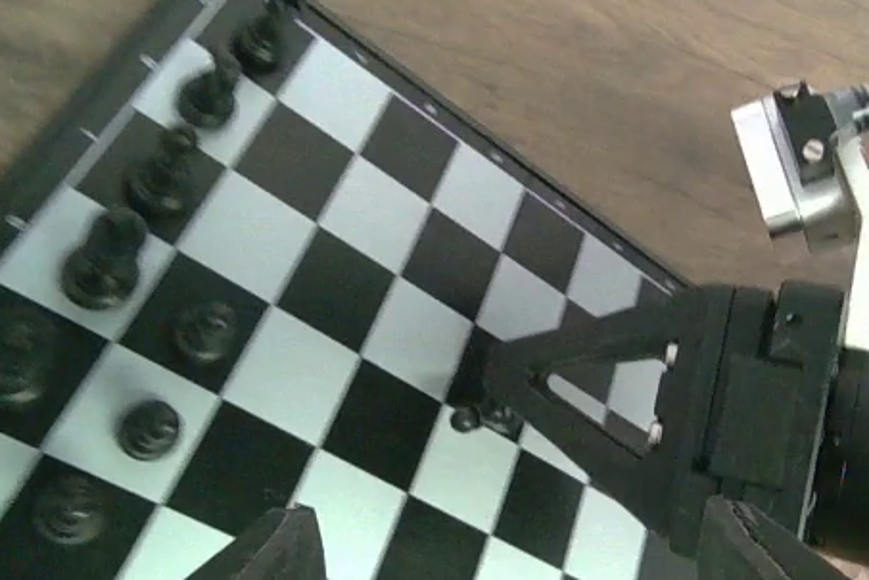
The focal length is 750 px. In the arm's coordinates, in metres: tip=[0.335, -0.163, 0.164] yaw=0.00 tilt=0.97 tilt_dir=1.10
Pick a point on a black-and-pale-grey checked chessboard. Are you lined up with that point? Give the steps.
Black-and-pale-grey checked chessboard: pixel (378, 241)
Spot straight below the gripper: (234, 568)
Offset right in the image: about 0.034 m
Offset up in the image: about 0.104 m
Image right, in the arm's axes = (cos(yaw), sin(yaw)) = (cos(0.00), sin(0.00)) = (1.000, 0.000)
Image up, in the arm's axes = (-sin(yaw), cos(yaw)) = (0.000, 1.000)
Move = offset right * image right + offset up * image up = 0.034 * (1.000, 0.000) + 0.104 * (0.000, 1.000) = (0.034, 0.104) m
Goal = tip + move = (0.335, -0.163) + (0.034, 0.104) = (0.369, -0.059) m
Distance to move = sqrt(0.034^2 + 0.104^2) = 0.109 m
Lined up (within 0.02 m)? 0.109 >= 0.02, so no
